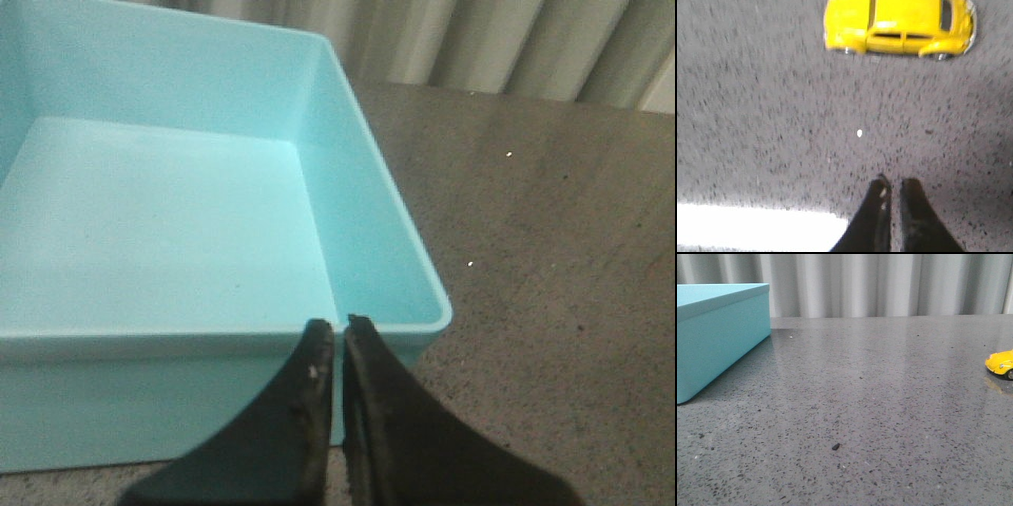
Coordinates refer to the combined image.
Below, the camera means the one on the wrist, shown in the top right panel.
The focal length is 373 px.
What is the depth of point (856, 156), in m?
0.267
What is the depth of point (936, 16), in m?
0.249
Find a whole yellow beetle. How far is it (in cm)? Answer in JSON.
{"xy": [898, 21], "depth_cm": 24.6}
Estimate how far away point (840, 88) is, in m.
0.278
